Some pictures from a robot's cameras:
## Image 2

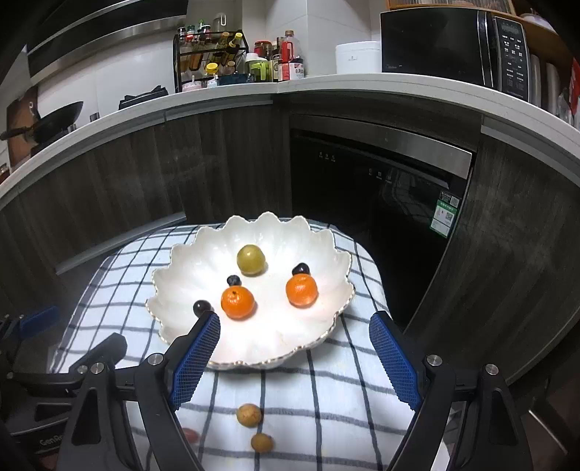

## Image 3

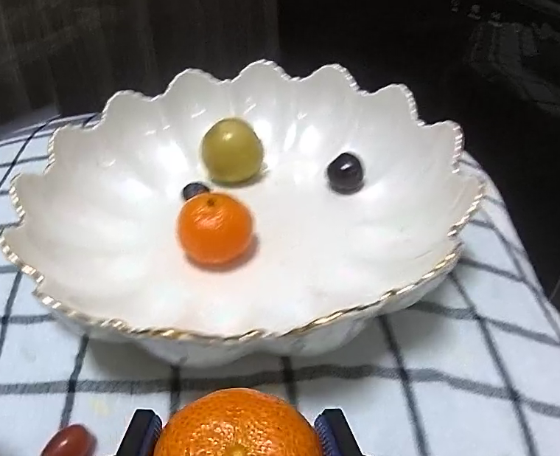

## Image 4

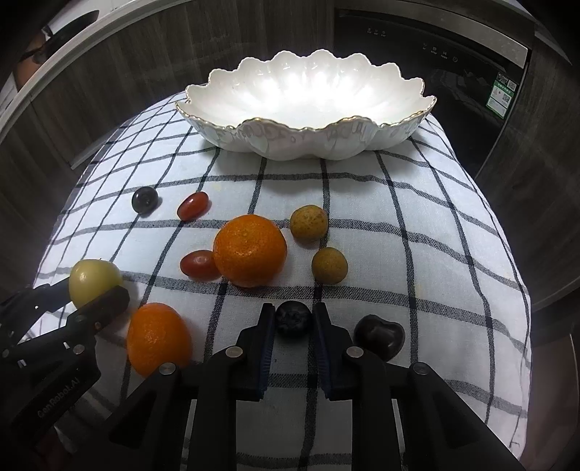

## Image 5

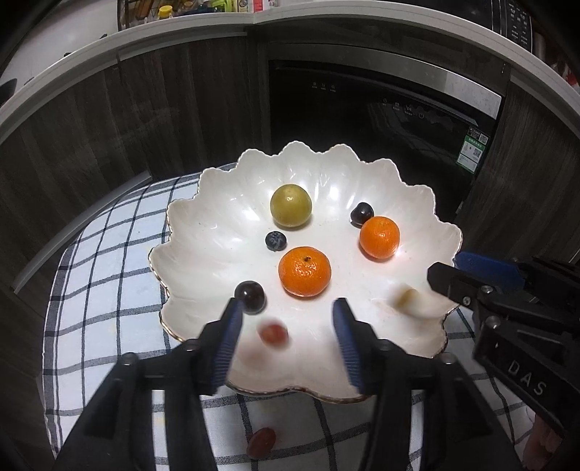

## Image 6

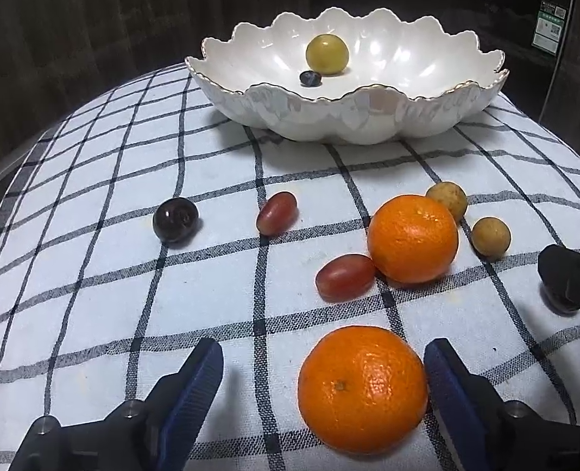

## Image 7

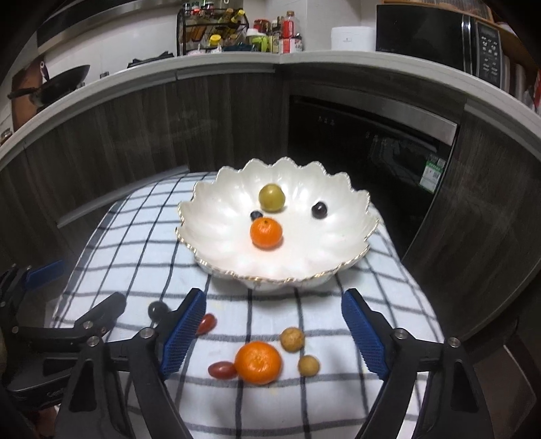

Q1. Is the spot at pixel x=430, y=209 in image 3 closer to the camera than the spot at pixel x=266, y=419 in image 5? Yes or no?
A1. no

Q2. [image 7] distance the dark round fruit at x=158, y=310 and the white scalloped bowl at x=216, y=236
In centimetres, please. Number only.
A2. 14.7

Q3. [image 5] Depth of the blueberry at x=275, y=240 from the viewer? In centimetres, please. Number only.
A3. 23.6

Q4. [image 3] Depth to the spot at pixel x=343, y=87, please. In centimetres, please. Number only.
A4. 35.7

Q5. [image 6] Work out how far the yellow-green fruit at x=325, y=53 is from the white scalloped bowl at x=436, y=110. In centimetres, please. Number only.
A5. 18.6

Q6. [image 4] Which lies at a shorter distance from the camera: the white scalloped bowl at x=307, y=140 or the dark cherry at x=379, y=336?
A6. dark cherry

